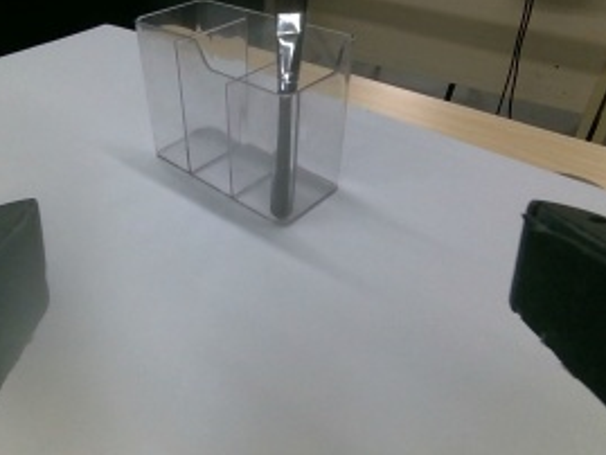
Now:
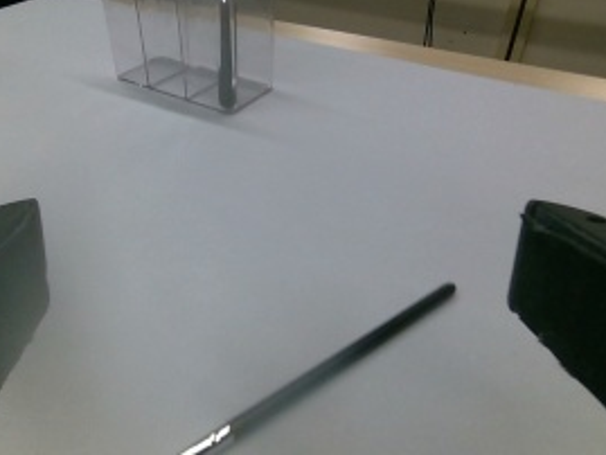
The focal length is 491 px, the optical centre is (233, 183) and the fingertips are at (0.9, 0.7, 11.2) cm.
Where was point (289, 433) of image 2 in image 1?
out of view
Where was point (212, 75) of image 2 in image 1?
[265, 165]
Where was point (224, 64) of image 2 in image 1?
[280, 169]
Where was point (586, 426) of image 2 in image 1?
out of view
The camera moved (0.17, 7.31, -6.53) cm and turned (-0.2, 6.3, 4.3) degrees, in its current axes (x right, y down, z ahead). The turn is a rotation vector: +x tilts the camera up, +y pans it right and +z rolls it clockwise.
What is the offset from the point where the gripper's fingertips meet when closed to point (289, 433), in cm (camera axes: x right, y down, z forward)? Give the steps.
In image 1: out of view, so can't triangulate
Depth by eye ≈ 16.5 cm
Right of the camera = (x - centre x) · depth / focal length = (289 - 233) · 16.5 / 491 = 1.9 cm
Down from the camera = (y - centre y) · depth / focal length = (433 - 183) · 16.5 / 491 = 8.4 cm
Offset = (right, down, depth) - fingertips = (1.9, 8.4, 16.5) - (0.9, 0.7, 11.2) = (1.0, 7.7, 5.3) cm
Between the fingers? no
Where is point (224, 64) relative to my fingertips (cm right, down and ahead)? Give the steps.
In image 1: (280, 169)
Lens distortion: small
Corrected for the turn = (280, 169) rotated by (0.2, -6.3, -4.3) degrees = (225, 166)
Parallax in y = 166 - 64 = 102 px
Pixels from centre = 166 - 183 = -17 px
Depth = (focal length · move down - pixels from centre · move ahead) / parallax = (491 · 7.31 - (-17) · (-6.53)) / 102 = (3589.21 - 111.01) / 102 = 3478.2 / 102 = 34.1 cm
Right of the camera = (x - centre x) · depth / focal length = (224 - 233) · 34.1 / 491 = -0.6 cm
Down from the camera = (y - centre y) · depth / focal length = (64 - 183) · 34.1 / 491 = -8.3 cm
Offset = (right, down, depth) - fingertips = (-0.6, -8.3, 34.1) - (0.9, 0.7, 11.2) = (-1.5, -9.0, 22.9) cm
Between the fingers? no
